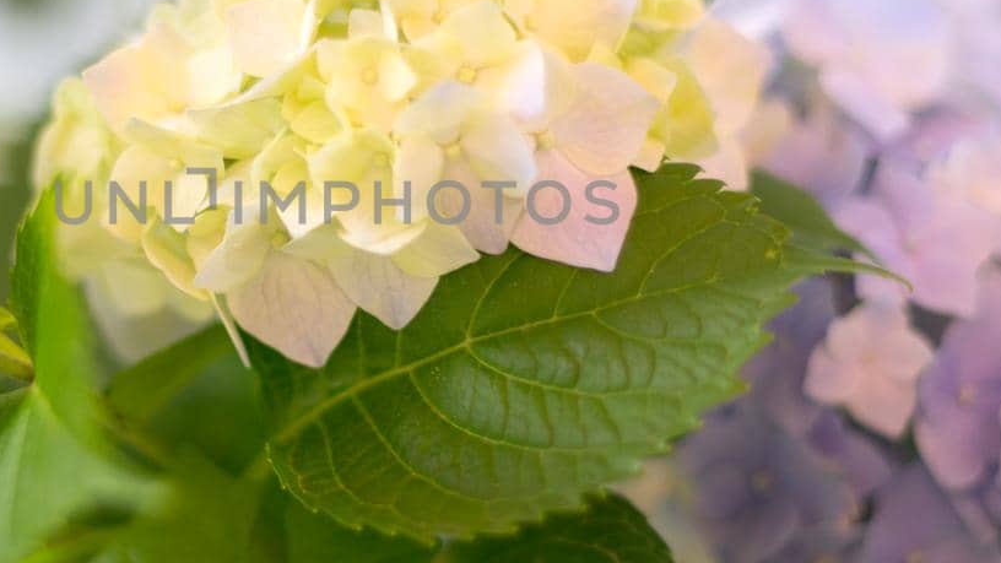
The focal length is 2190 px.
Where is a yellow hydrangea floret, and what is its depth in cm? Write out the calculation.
Position in the image: (382, 106)
Endpoints: (58, 194), (712, 17)
Size in pixels = sqrt((712 - 58)^2 + (194 - 17)^2) = 678 px
True size: about 11.2 cm
Distance = focal length * true size / size in pixels = 2190 * 11.2 / 678 = 36.2 cm
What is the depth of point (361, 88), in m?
0.35
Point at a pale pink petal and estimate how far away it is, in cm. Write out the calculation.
Position in the image: (293, 308)
Endpoints: (244, 285), (345, 334)
Size in pixels = sqrt((345 - 244)^2 + (334 - 285)^2) = 112 px
True size: about 1.8 cm
Distance = focal length * true size / size in pixels = 2190 * 1.8 / 112 = 35.2 cm
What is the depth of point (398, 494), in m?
0.35
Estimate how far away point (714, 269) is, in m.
0.35
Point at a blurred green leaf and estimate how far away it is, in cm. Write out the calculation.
Position in the image: (537, 373)
Endpoints: (286, 483), (804, 252)
Size in pixels = sqrt((804 - 286)^2 + (483 - 252)^2) = 567 px
True size: about 9.3 cm
Distance = focal length * true size / size in pixels = 2190 * 9.3 / 567 = 35.9 cm
